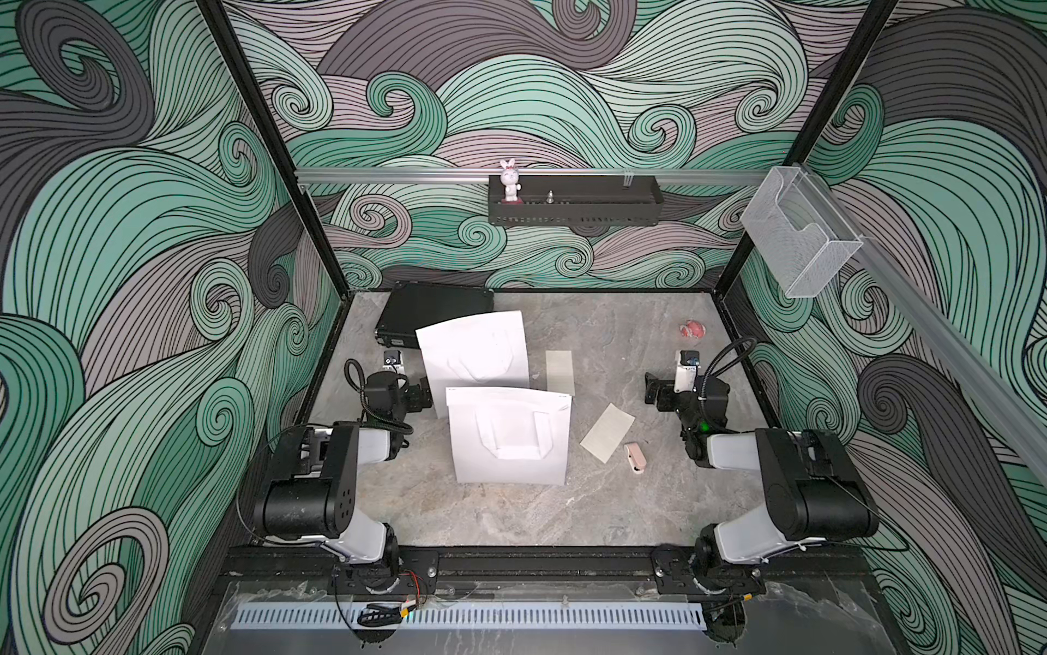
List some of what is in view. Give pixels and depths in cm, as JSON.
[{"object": "black base rail", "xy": [812, 571], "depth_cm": 75.6}]
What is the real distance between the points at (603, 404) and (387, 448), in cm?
53.6
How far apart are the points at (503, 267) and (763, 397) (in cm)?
80.0
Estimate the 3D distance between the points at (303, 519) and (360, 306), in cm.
83.1
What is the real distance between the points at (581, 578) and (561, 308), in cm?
69.2
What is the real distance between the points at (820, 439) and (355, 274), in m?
1.188
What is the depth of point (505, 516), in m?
0.817
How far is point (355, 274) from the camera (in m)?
1.235
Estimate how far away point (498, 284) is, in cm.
126.1
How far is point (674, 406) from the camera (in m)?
0.838
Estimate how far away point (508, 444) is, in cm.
77.4
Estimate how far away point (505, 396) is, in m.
0.730
